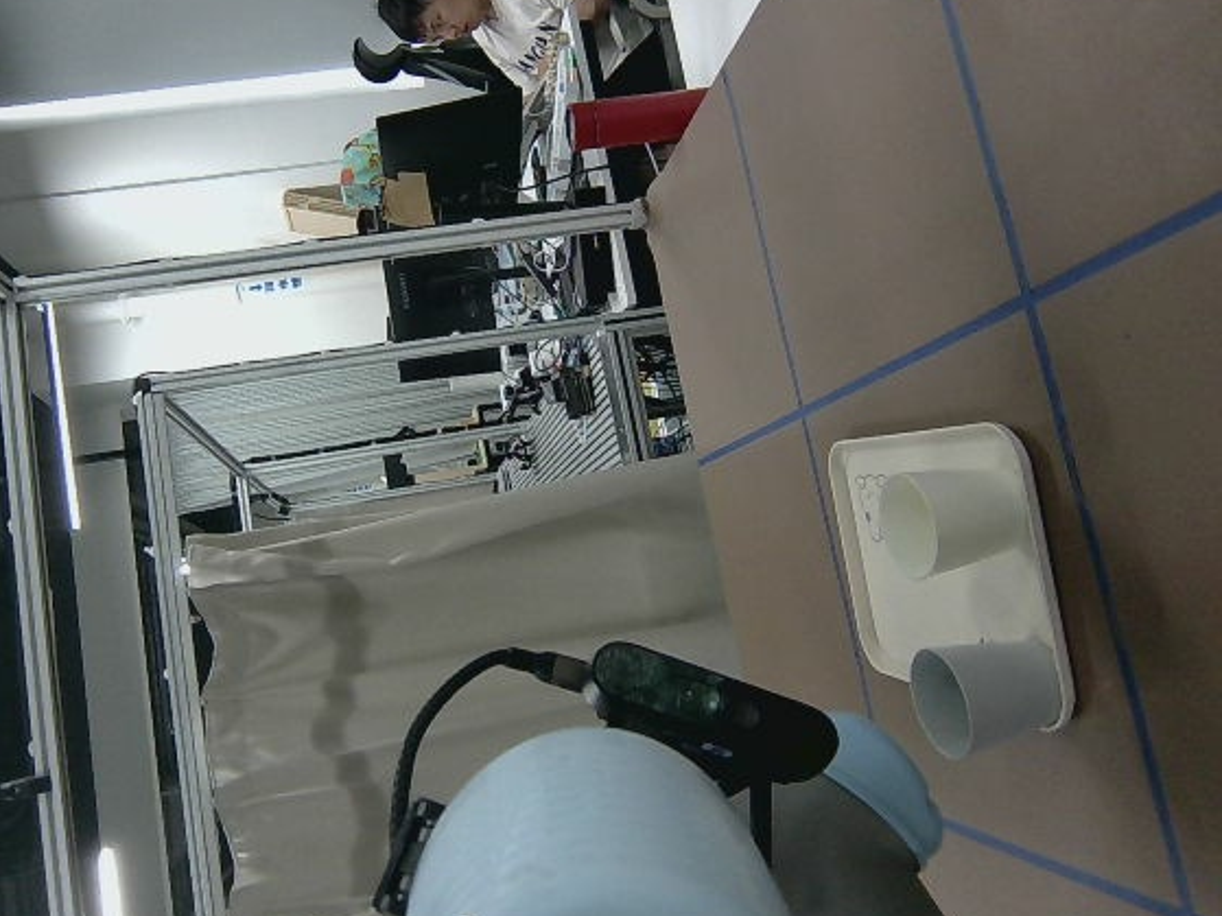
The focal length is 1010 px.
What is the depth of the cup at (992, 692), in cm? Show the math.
Actual size: about 9.8 cm
Edges: (917, 709), (1056, 678)
Size in pixels = sqrt((1056 - 917)^2 + (709 - 678)^2) = 142 px
Depth = focal length * actual size / size in pixels = 1010 * 9.8 / 142 = 69.7 cm
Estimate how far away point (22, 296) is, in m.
1.412
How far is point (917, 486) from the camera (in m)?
0.706
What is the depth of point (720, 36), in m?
1.381
